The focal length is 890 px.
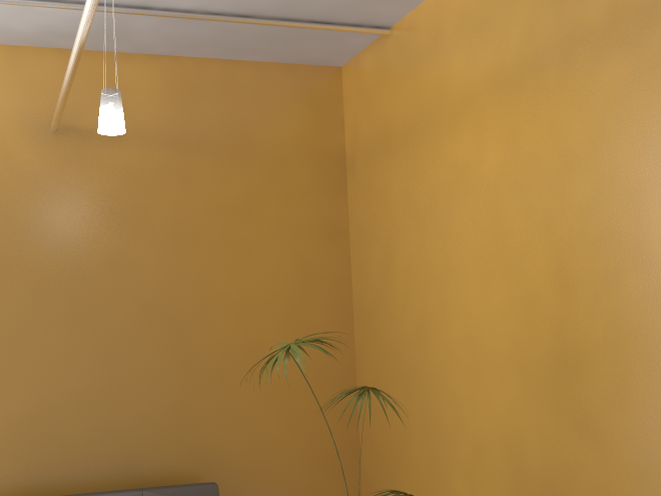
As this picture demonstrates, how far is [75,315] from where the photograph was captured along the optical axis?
24.3 ft

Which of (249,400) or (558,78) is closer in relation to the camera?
(558,78)

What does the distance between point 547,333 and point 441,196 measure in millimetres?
1610

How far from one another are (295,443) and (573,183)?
12.7 ft

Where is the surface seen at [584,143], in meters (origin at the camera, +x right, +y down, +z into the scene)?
(1.45, -0.60, 5.15)

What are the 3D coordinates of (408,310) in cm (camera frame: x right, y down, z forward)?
(63, 51, 726)

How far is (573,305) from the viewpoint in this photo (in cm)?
526

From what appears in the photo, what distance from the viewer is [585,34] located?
514cm

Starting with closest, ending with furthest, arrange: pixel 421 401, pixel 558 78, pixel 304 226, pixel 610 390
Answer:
pixel 610 390, pixel 558 78, pixel 421 401, pixel 304 226

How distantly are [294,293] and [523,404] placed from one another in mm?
2909

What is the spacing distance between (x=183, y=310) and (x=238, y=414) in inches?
41.0

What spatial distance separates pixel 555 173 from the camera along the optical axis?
5.41m

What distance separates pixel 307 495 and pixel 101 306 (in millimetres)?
2500

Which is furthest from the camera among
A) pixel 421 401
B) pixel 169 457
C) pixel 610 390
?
pixel 169 457

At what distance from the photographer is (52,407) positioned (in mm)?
7256

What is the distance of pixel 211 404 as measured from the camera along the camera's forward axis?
7.75 m

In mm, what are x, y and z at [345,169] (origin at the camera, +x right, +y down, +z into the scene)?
(136, -743, 8450)

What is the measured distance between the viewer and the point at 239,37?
7574mm

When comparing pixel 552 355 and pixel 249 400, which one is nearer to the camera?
pixel 552 355

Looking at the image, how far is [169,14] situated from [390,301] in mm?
2956

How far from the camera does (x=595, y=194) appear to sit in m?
5.07

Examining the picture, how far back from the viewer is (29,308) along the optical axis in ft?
23.9

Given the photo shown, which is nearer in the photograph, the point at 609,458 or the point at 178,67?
the point at 609,458
